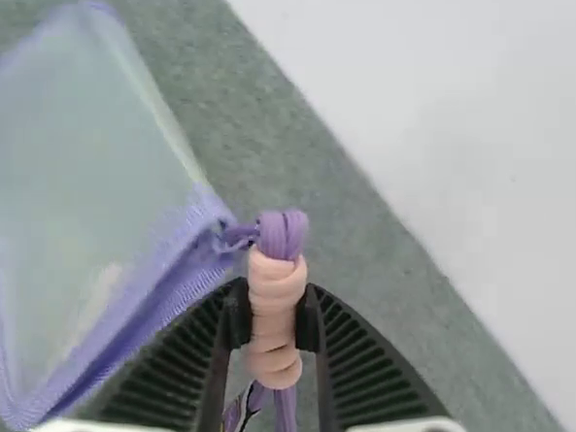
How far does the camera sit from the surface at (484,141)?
371 mm
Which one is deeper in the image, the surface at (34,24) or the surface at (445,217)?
The surface at (445,217)
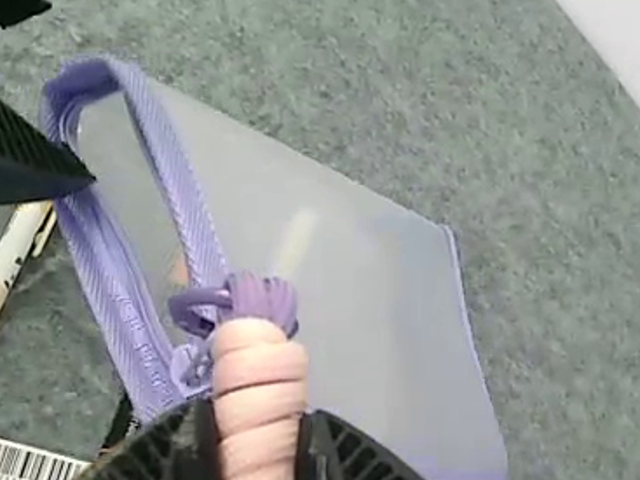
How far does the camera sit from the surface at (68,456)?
276 mm
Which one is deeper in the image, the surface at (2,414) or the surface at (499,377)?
The surface at (499,377)
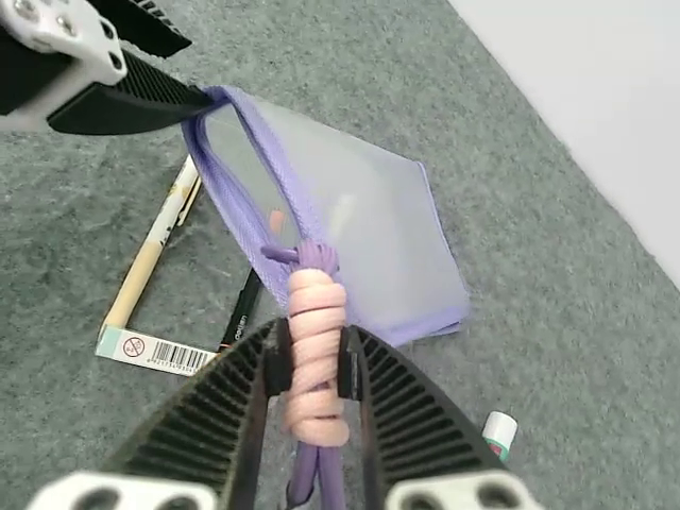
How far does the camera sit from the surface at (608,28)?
414 mm
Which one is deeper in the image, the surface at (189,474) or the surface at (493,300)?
The surface at (493,300)
